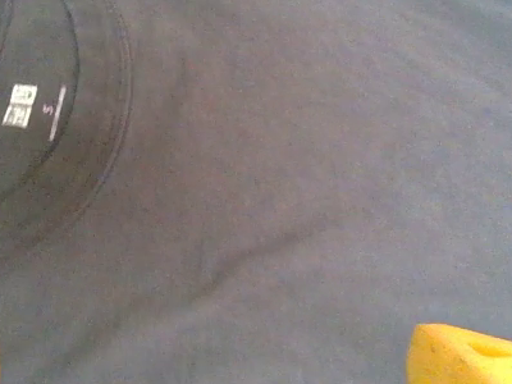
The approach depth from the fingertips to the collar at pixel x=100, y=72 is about 6.6 in.
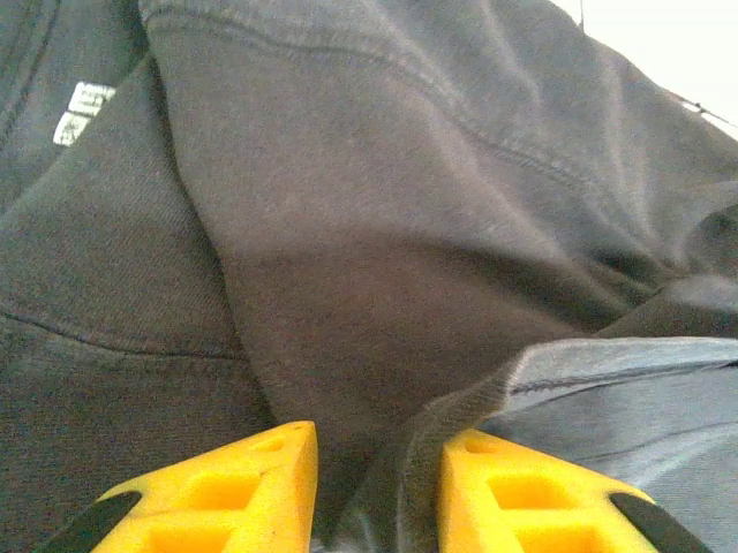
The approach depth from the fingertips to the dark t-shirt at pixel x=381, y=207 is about 2.5 in.
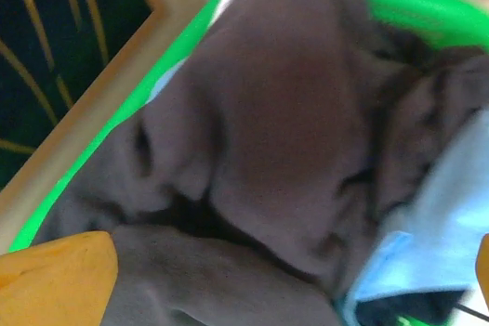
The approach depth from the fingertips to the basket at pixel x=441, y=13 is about 9.8 in.
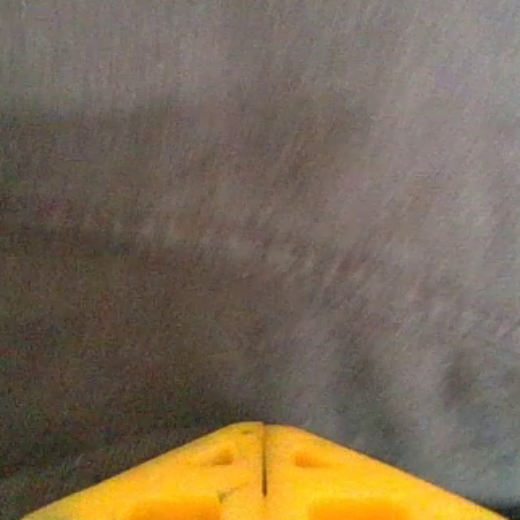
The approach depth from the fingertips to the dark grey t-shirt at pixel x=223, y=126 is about 1.0 in.
